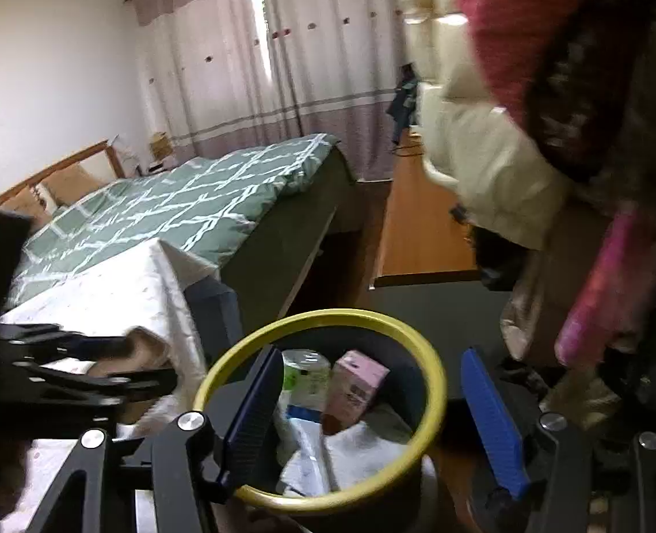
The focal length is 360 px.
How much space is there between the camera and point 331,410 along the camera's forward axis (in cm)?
39.1

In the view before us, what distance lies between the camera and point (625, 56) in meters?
0.130

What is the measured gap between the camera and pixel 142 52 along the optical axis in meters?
2.842

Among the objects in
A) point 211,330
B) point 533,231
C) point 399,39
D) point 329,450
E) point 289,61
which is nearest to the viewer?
point 533,231

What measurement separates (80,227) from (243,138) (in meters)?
1.746

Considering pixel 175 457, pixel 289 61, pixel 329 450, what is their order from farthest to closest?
1. pixel 289 61
2. pixel 329 450
3. pixel 175 457

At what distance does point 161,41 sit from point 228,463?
12.896 feet

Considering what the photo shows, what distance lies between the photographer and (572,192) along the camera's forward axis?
0.241 meters

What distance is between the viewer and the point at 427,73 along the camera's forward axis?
32.5cm

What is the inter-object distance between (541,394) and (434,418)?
51.9 centimetres

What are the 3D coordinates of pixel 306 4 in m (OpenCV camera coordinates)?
(-0.253, -2.216, 2.404)

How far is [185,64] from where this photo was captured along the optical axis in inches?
112.40

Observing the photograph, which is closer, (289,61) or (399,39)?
(399,39)

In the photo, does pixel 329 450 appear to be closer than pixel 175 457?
No

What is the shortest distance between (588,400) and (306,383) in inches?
12.32

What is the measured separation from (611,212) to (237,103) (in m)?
3.308

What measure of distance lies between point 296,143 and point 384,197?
0.934 metres

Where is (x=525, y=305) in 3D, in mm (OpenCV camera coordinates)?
(199, 41, 318)

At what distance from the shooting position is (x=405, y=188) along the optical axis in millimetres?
1080

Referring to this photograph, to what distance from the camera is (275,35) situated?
259.2 centimetres

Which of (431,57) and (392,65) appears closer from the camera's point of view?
(431,57)

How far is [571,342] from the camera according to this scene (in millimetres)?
227

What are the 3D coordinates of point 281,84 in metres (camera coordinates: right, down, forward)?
(-0.450, -1.588, 2.813)
